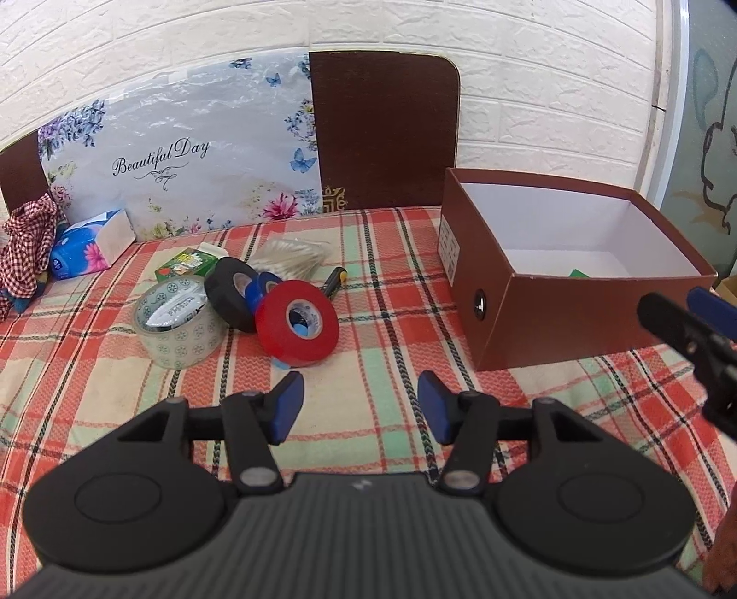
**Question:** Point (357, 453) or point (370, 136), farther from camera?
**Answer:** point (370, 136)

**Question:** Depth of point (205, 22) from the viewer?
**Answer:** 12.7 inches

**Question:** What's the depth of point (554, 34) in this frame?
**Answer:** 14.5 inches

